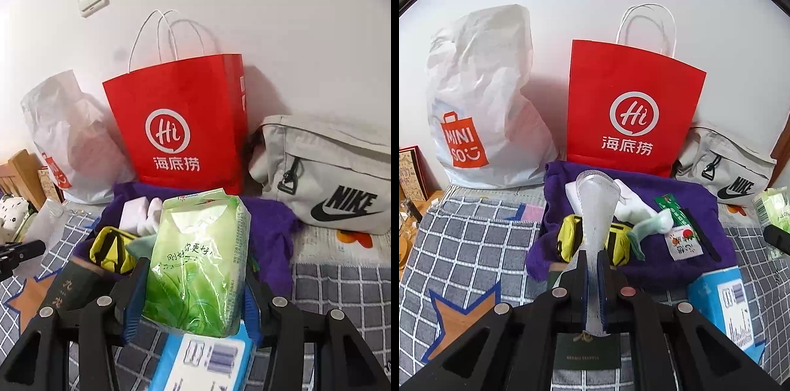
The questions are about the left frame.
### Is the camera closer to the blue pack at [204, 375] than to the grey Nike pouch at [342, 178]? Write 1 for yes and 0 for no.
1

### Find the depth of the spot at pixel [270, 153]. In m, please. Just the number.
0.312

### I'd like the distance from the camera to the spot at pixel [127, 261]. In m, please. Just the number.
0.285

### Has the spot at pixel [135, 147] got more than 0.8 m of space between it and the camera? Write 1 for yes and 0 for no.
0

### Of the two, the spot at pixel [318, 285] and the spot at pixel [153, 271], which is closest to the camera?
spot at pixel [153, 271]

